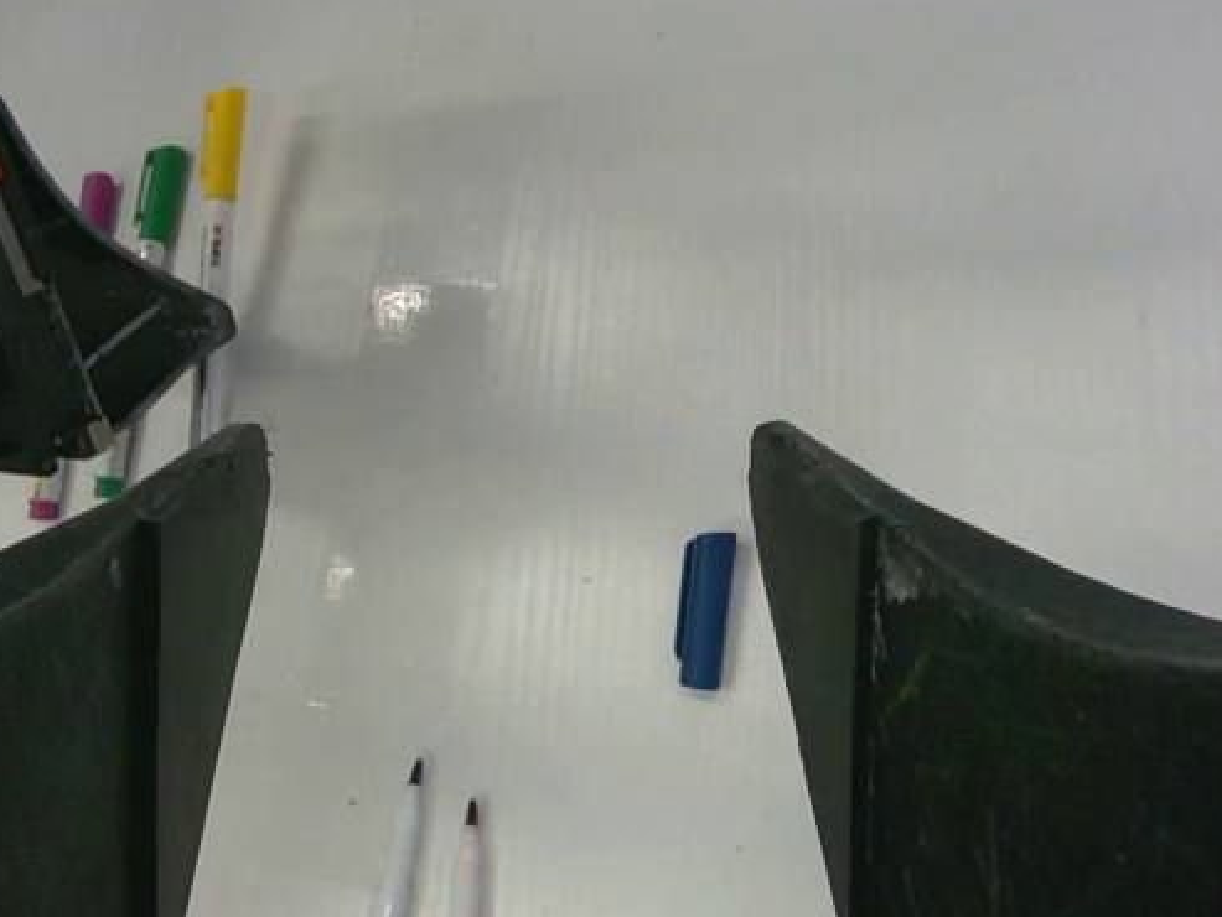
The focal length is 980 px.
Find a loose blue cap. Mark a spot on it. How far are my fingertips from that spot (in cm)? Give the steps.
Where the fingertips would meet: at (507, 446), depth ≈ 15.0 cm
Loose blue cap: at (705, 608), depth ≈ 25.8 cm
Ahead = object depth - fingertip depth = 25.8 - 15.0 = 10.8 cm
Right of the fingertips ≈ 5.2 cm
Down from the fingertips ≈ 5.5 cm
Distance = √(ahead² + right² + down²) = √(10.8² + 5.2² + 5.5²) = 13.2 cm
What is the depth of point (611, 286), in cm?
30.4
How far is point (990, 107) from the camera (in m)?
0.272
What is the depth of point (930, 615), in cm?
8.5
